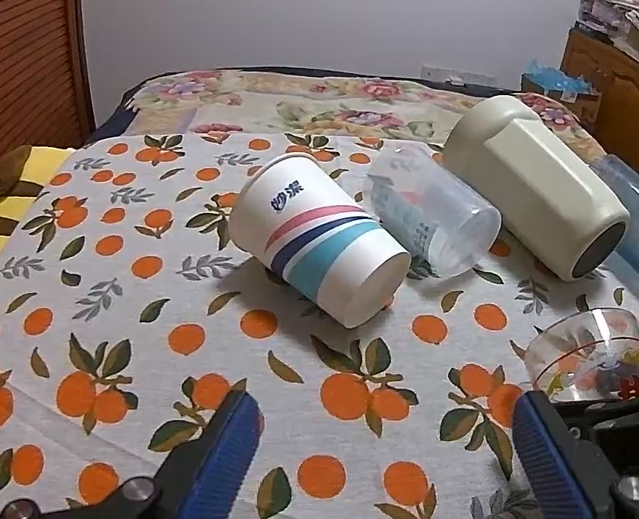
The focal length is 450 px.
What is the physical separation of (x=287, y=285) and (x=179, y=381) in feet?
0.29

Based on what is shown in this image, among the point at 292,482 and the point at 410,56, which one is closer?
the point at 292,482

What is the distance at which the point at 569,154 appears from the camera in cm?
28.5

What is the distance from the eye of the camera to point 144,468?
17.8 cm

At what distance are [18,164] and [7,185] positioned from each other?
0.04 m

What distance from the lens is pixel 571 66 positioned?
1928mm

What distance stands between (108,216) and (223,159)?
117mm

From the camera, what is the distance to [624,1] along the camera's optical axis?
1.48 metres

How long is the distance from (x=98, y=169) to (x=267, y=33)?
6.103ft

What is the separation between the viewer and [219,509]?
83mm

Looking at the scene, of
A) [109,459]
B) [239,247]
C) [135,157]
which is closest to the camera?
[109,459]

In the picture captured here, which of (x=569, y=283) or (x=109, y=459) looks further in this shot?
(x=569, y=283)

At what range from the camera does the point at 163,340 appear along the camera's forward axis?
0.771ft

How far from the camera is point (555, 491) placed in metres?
0.07

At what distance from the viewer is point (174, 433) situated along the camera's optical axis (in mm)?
193

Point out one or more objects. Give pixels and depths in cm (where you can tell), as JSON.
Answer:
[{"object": "orange-print tablecloth", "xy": [115, 352], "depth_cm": 22.5}, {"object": "striped paper cup", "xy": [320, 249], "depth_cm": 22.4}, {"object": "clear plastic cup", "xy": [437, 220]}, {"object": "cream tumbler", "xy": [540, 191], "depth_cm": 27.1}]

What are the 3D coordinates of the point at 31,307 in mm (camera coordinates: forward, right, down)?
(243, -185, 27)

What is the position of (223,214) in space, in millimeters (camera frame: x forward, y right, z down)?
(324, -71, -33)
